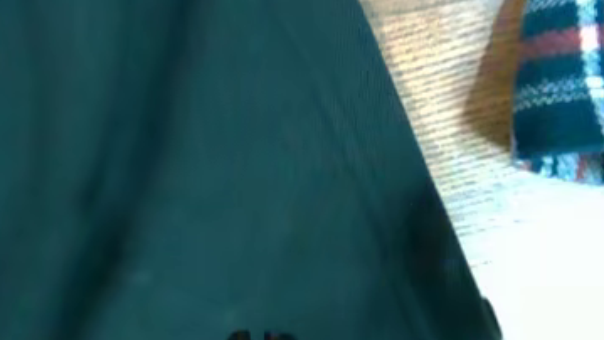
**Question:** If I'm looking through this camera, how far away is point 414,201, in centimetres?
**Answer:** 15.5 centimetres.

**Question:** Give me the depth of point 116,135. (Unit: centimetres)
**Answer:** 14.1 centimetres.

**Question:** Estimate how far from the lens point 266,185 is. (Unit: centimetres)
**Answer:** 14.9 centimetres.

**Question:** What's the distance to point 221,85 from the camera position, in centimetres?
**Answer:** 13.9 centimetres.

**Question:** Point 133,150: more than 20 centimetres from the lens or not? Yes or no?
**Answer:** No.

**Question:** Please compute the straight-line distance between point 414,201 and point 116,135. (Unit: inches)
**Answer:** 3.3 inches.

